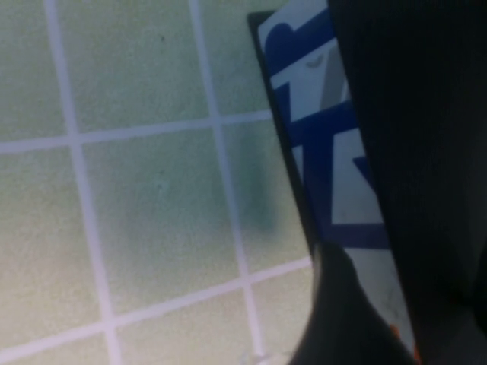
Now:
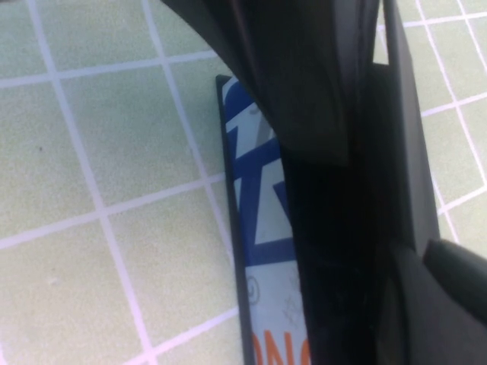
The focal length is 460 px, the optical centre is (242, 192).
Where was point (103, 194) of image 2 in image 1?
[218, 101]
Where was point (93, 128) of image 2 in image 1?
[215, 26]
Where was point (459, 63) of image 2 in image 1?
out of view
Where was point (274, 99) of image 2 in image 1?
moved
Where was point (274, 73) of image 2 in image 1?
moved
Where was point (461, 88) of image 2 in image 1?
out of view
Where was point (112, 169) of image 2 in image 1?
[230, 75]
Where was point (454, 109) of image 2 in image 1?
out of view
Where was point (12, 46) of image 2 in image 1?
out of view
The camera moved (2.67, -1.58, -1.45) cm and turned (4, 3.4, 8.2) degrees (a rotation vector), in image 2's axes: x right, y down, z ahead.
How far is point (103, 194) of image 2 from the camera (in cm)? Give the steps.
In image 1: (218, 101)
Lens distortion: small
With the camera's turn undone = (218, 101) rotated by (-4, -3.4, -8.2) degrees = (181, 140)
Disparity in x = 181 - 103 = 78 px
Pixels from centre = 181 - 242 = -61 px
Depth = (focal length × move right - pixels from centre × move ahead) / disparity = (460 × 2.67 - (-61) × (-1.45)) / 78 = (1228.2 - 88.45) / 78 = 1139.75 / 78 = 14.6 cm
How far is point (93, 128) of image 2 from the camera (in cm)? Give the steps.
In image 1: (215, 26)
Lens distortion: small
With the camera's turn undone = (215, 26) rotated by (-4, -3.4, -8.2) degrees = (168, 68)
Disparity in x = 168 - 93 = 75 px
Pixels from centre = 168 - 242 = -74 px
Depth = (focal length × move right - pixels from centre × move ahead) / disparity = (460 × 2.67 - (-74) × (-1.45)) / 75 = (1228.2 - 107.3) / 75 = 1120.9 / 75 = 14.9 cm
